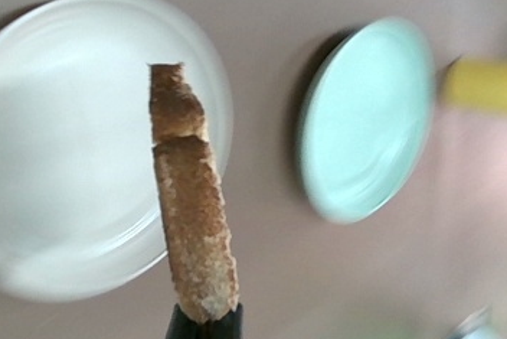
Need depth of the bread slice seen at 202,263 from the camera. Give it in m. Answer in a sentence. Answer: The bread slice seen at 202,263 is at a depth of 0.147 metres.
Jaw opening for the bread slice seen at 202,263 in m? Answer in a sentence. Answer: Width-wise, the bread slice seen at 202,263 comes in at 0.017 metres.
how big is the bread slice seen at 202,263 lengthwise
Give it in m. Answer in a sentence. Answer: At its longest, the bread slice seen at 202,263 measures roughly 0.078 metres.
